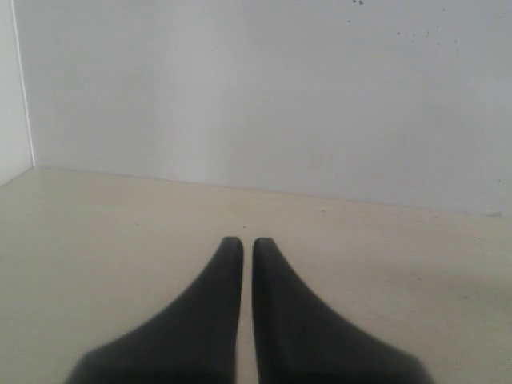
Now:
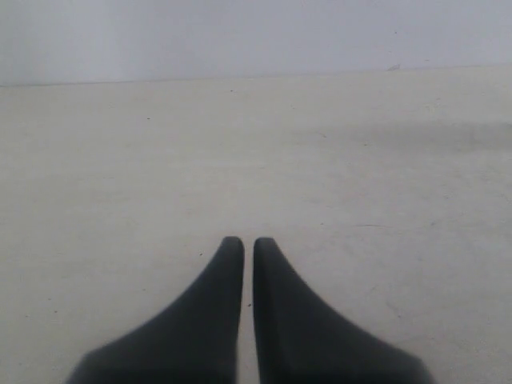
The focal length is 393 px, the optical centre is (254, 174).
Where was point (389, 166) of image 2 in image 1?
[499, 331]
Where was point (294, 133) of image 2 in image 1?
[391, 269]
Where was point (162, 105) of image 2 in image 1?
[263, 216]
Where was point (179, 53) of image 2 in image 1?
[286, 170]
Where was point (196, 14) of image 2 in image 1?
[308, 141]
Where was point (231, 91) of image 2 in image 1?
[329, 213]
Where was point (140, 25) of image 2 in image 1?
[257, 143]
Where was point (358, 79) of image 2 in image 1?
[462, 222]
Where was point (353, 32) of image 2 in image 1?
[460, 175]
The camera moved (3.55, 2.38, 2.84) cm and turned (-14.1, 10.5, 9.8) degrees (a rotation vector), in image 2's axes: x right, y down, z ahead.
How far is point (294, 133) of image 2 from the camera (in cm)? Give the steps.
In image 1: (391, 269)
Lens distortion: small
Without the rotation = (391, 269) rotated by (14.1, -10.5, -9.8) degrees = (317, 152)
Disparity in x = 317 - 294 = 23 px
Pixels from centre = 317 - 254 = 63 px
Depth = (focal length * move right - pixels from centre * move ahead) / disparity = (393 * 3.55 - 63 * 2.84) / 23 = (1395.15 - 178.92) / 23 = 1216.23 / 23 = 52.9 cm
